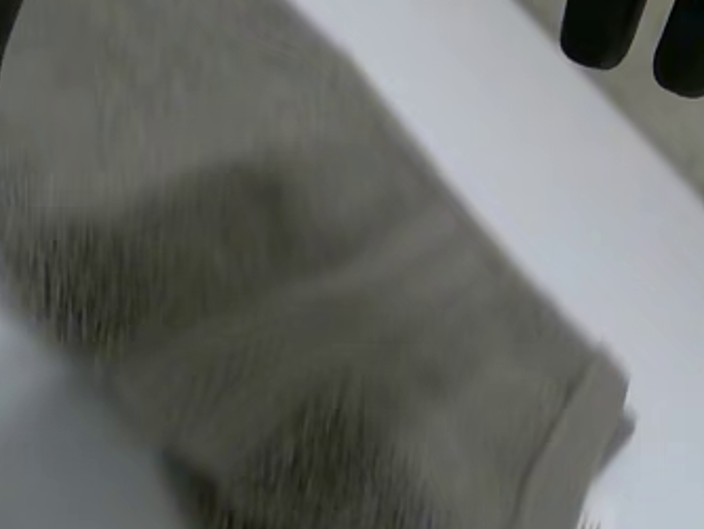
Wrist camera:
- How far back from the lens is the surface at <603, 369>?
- About 34.8 centimetres.
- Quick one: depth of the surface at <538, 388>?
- Estimated at 31.0 centimetres.
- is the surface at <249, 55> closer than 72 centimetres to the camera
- yes
